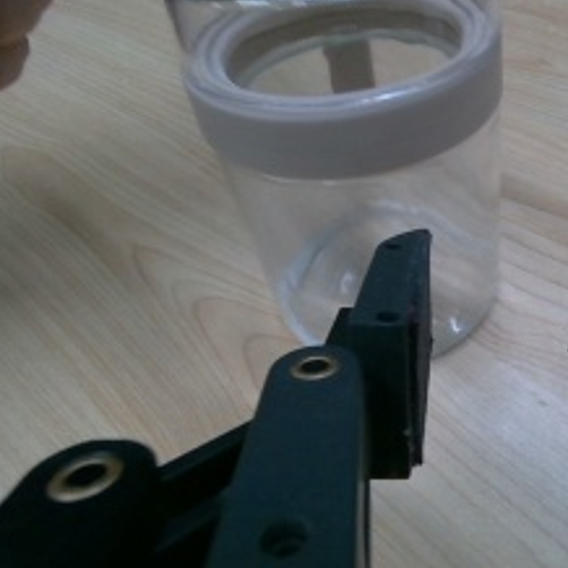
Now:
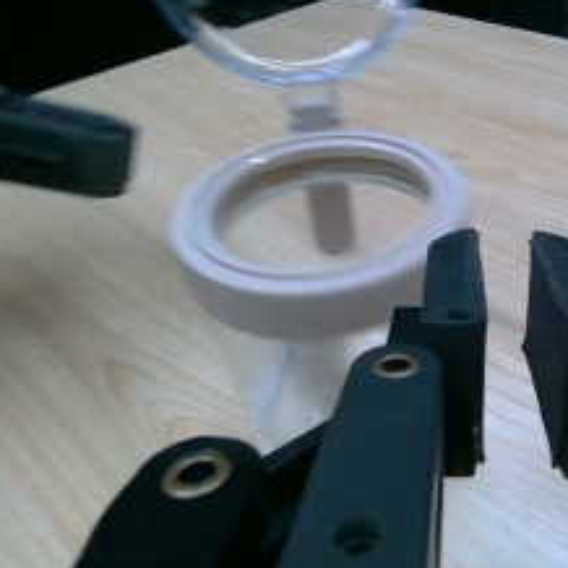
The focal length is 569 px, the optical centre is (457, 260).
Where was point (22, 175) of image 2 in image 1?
moved
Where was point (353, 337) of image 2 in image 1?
[378, 180]
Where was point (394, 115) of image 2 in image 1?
hidden
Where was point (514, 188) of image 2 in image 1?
[548, 77]
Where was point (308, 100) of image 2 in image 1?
out of view
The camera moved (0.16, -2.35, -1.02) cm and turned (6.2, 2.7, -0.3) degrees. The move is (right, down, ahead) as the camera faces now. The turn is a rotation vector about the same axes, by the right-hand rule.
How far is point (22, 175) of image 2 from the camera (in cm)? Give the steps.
Match in image 1: it moved, so can't triangulate
Estimated depth ≈ 19.4 cm
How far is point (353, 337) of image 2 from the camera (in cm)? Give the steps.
Match in image 1: (378, 180)
Lens distortion: small
Corrected for the turn = (378, 180) rotated by (-6.2, -2.7, 0.3) degrees = (352, 241)
Disparity in y = 241 − 337 = -96 px
Pixels from centre = 241 − 260 = -19 px
Depth = (focal length × move down − pixels from centre × move ahead) / disparity = (569 × (-2.35) − (-19) × (-1.02)) / (-96) = (-1337.15 − 19.38) / (-96) = -1356.53 / (-96) = 14.1 cm
